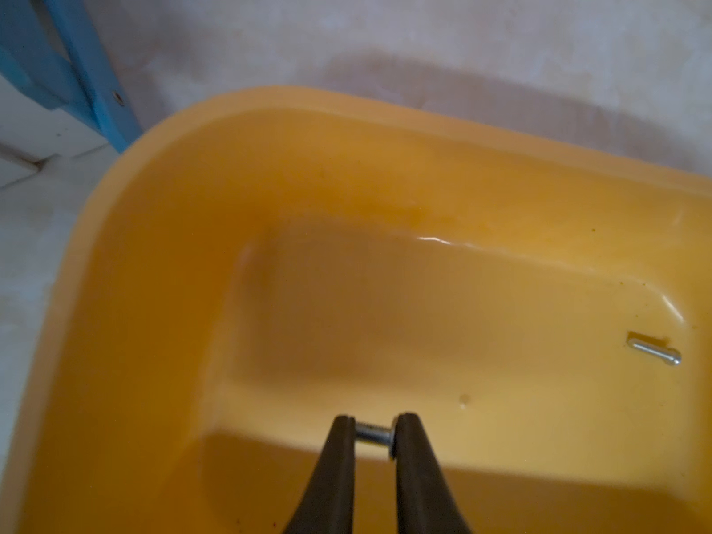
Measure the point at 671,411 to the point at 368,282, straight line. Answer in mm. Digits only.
156

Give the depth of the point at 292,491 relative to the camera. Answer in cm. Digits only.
12.5

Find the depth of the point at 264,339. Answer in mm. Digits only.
129

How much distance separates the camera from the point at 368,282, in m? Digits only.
0.132

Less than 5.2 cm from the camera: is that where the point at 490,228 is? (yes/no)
no

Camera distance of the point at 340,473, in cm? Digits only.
7.0

